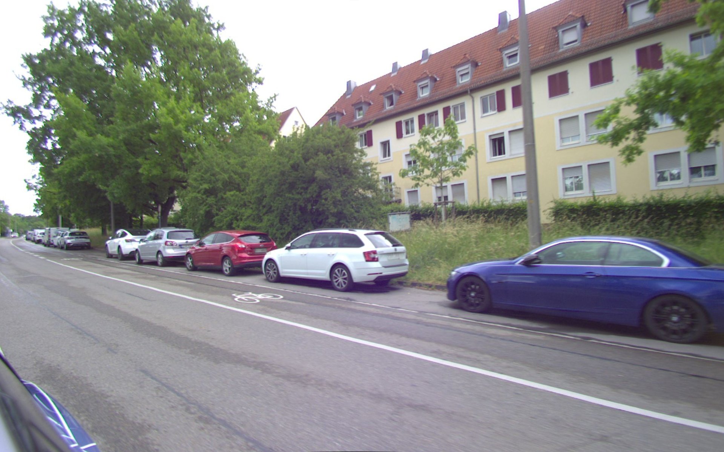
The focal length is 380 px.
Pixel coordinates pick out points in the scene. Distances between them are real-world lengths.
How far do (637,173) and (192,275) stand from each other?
21341 millimetres

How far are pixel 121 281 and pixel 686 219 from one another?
763 inches

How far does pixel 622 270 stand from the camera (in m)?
5.18

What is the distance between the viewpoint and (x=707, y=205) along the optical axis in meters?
13.5

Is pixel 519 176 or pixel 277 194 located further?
pixel 519 176

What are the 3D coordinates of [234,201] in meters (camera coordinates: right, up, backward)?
(-6.17, 1.14, -18.98)

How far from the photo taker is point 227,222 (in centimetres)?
1902

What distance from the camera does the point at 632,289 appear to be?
199 inches

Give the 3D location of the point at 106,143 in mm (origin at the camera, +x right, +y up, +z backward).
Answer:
(-14518, 4597, -21830)

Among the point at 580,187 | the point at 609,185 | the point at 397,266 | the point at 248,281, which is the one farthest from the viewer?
the point at 580,187

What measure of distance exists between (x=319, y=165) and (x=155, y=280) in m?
7.03

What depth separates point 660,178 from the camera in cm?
1899

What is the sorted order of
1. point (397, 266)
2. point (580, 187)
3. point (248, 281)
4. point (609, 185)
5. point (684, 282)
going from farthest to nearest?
point (580, 187), point (609, 185), point (248, 281), point (397, 266), point (684, 282)

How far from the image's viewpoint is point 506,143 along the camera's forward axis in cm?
2376

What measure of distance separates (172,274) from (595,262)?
1196 cm

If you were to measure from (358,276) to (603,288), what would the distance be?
4786mm

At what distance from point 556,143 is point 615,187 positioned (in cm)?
392

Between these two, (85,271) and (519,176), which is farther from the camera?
(519,176)

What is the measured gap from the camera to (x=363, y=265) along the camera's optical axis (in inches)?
335

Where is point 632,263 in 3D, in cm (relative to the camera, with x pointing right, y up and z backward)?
(378, -52, -515)

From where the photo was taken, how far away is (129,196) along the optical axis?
110 feet

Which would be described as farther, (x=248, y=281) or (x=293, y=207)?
(x=293, y=207)

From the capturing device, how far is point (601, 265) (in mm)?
5353
